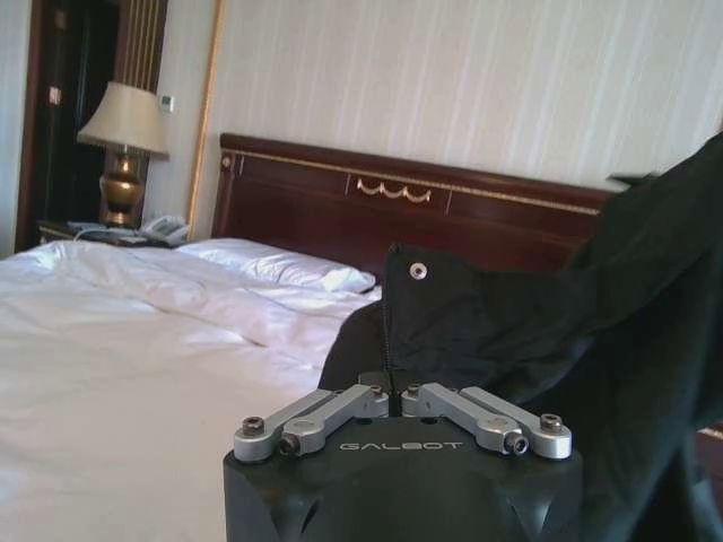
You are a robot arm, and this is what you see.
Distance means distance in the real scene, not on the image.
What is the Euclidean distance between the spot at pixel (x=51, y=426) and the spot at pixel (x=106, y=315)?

About 48.9cm.

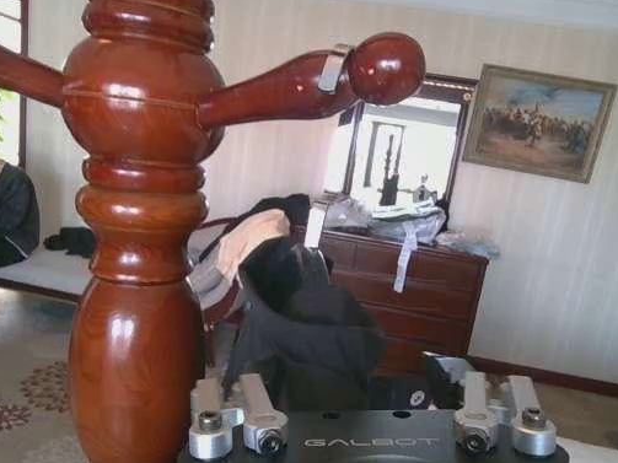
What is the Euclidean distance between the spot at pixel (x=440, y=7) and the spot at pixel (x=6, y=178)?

About 285.4cm.

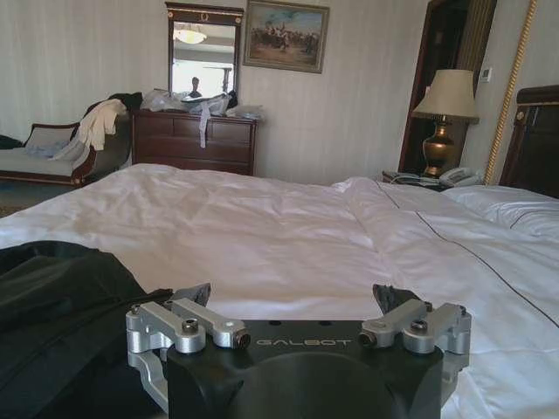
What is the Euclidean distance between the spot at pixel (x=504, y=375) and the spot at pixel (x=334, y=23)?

About 364.2cm.

